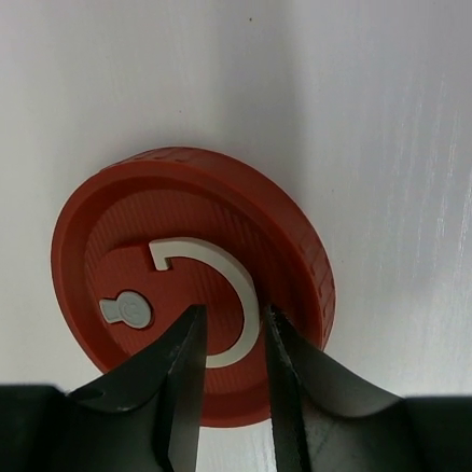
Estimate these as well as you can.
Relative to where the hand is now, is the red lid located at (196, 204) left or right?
left
